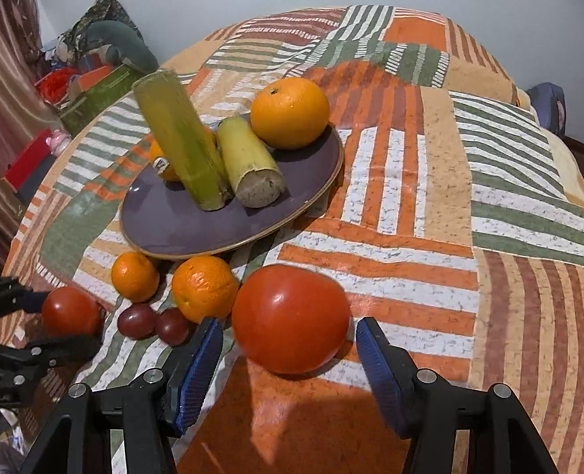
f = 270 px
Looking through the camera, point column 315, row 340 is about 10.0cm away.
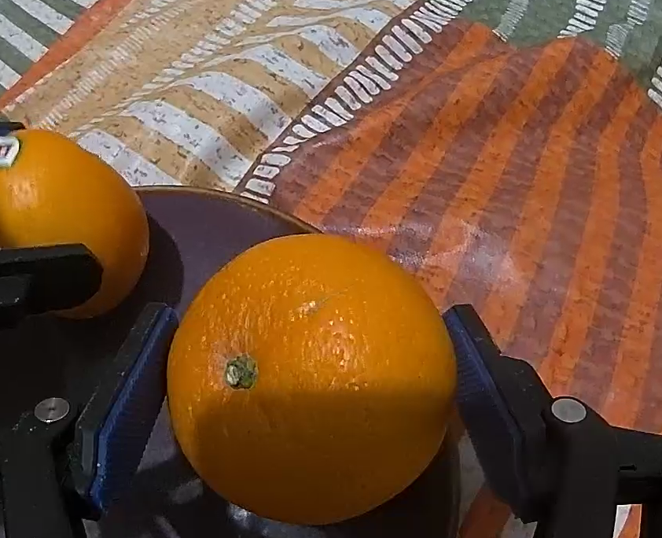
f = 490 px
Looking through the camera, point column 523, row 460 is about 7.2cm away.
